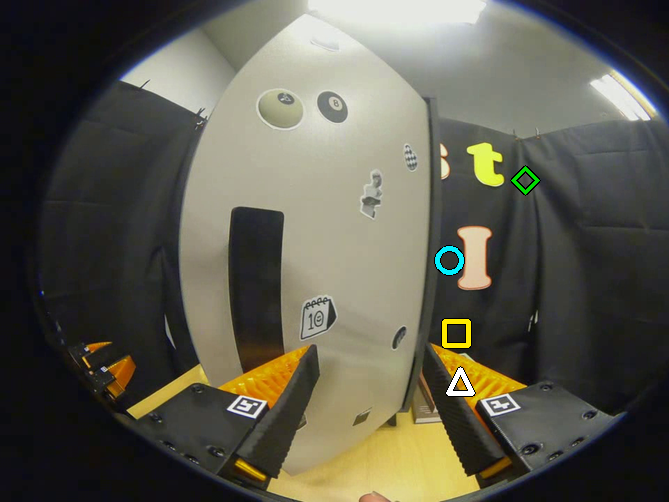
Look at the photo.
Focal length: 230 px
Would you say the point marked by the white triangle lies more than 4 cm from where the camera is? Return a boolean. True
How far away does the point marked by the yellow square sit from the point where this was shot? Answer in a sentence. It's 76 cm away.
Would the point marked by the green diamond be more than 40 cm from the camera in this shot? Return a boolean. True
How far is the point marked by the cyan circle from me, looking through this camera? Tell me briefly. 76 cm or so.
